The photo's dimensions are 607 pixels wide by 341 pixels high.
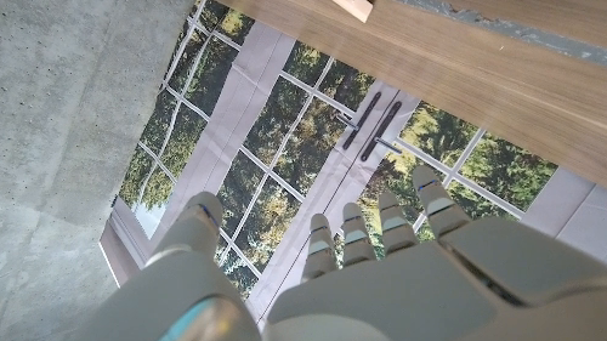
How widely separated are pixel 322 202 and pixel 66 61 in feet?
2.47

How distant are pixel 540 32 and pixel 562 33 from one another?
0.046ft

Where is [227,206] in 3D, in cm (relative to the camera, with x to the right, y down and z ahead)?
(-18.8, 8.6, 67.2)

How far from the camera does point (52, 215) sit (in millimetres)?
855

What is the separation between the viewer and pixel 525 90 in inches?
10.94

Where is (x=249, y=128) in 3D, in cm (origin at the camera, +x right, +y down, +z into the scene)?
(-13.1, -9.2, 68.1)

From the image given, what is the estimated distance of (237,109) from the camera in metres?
0.71

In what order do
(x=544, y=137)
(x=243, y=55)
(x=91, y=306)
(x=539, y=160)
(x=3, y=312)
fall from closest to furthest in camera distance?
(x=544, y=137) < (x=539, y=160) < (x=243, y=55) < (x=3, y=312) < (x=91, y=306)

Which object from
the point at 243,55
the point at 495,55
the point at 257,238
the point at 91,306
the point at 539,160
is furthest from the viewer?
the point at 91,306

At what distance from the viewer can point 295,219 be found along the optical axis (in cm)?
57.3

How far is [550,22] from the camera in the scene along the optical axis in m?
0.19

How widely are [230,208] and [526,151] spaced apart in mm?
597

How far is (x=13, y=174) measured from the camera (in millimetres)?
760

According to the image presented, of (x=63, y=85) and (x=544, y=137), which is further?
(x=63, y=85)

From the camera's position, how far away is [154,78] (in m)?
0.91

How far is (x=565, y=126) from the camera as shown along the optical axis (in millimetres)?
290

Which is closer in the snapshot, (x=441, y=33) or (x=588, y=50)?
(x=588, y=50)

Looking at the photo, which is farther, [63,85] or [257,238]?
[63,85]

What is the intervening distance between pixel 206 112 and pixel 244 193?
0.832ft

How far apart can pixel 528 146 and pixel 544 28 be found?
24.6cm

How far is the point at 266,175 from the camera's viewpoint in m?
0.63

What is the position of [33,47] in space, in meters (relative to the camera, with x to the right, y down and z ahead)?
(-0.645, -0.265, 0.704)

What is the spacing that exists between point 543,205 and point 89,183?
1.16m
